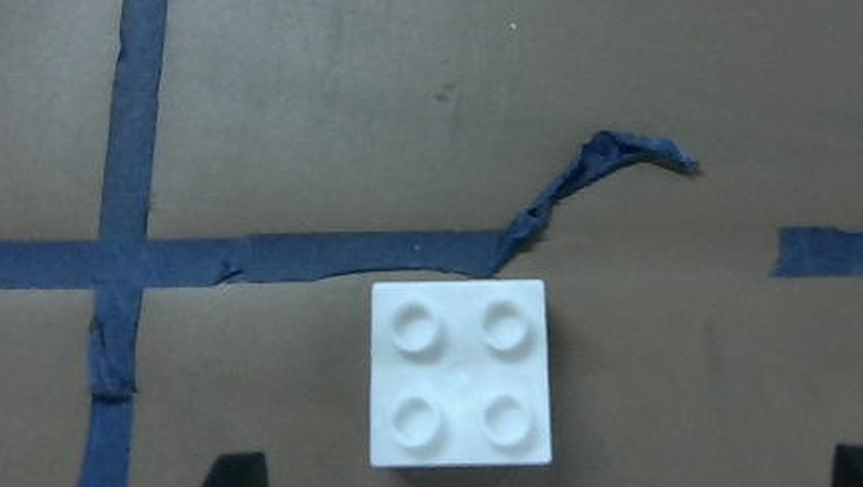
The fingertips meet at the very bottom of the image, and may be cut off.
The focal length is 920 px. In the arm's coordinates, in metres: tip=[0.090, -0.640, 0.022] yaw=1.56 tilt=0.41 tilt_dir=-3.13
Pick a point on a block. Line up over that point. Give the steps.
Block: at (457, 346)
Going straight down, the gripper lands at: (541, 474)
Error right in the picture ≈ -0.015 m
Error up in the picture ≈ 0.022 m
Picture right, in the arm's axes = (cos(yaw), sin(yaw)) = (cos(1.56), sin(1.56)) = (0.011, 1.000)
Picture up, in the arm's axes = (-sin(yaw), cos(yaw)) = (-1.000, 0.011)
Move = error right · picture right + error up · picture up = -0.015 · (0.011, 1.000) + 0.022 · (-1.000, 0.011) = (-0.022, -0.015) m
Goal = tip + move = (0.090, -0.640) + (-0.022, -0.015) = (0.068, -0.655) m
Distance to move = √((-0.022)² + (-0.015)²) = 0.027 m
Already lined up (within 0.02 m)? 0.027 ≥ 0.02, so no
